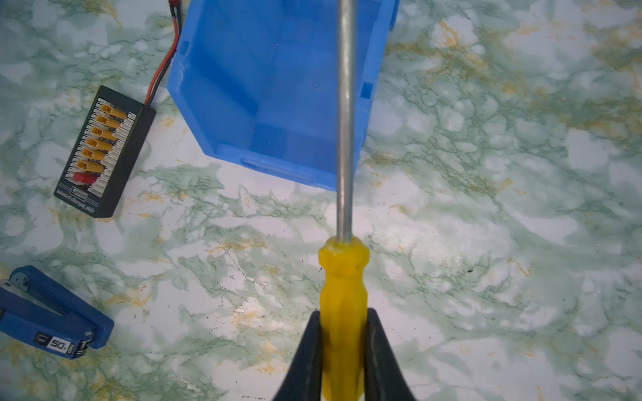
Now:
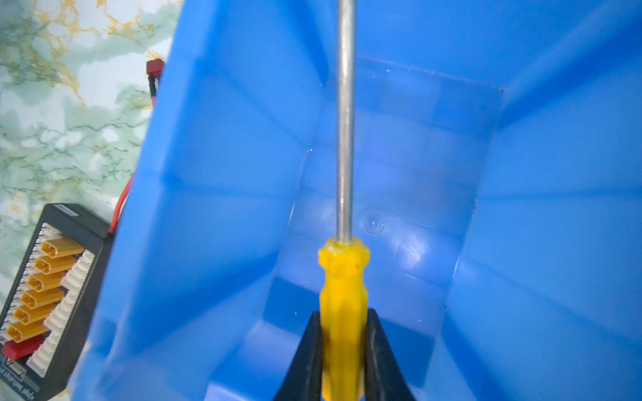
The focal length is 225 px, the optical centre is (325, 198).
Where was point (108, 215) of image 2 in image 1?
[141, 97]
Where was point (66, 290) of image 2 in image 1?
[116, 140]
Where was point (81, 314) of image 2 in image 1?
[126, 157]
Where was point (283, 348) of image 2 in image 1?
[260, 161]
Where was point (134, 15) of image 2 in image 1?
out of view
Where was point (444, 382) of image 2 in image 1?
hidden
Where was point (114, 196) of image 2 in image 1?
[145, 85]
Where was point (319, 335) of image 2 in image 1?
on the gripper
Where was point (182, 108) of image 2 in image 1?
out of view
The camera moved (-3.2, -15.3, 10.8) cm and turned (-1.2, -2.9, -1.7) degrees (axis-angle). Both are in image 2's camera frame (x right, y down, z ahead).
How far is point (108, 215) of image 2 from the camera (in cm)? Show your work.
Same point in image 1: (141, 97)
Lens distortion: small, but non-square pixels can throw off triangulation
Depth by eye ≈ 20.2 cm
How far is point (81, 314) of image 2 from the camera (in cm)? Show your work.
Same point in image 1: (126, 157)
Lens distortion: small, but non-square pixels can throw off triangulation
Depth by eye ≈ 18.9 cm
